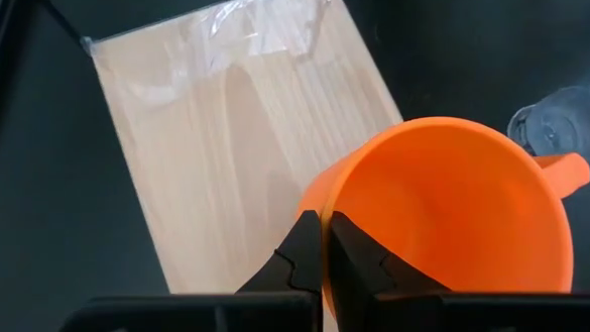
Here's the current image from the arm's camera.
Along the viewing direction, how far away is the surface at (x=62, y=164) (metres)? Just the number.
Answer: 0.260
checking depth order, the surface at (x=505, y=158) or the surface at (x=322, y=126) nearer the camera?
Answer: surface at (x=505, y=158)
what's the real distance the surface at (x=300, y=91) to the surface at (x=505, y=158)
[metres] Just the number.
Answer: 0.154
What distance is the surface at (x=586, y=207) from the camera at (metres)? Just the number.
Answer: 0.281
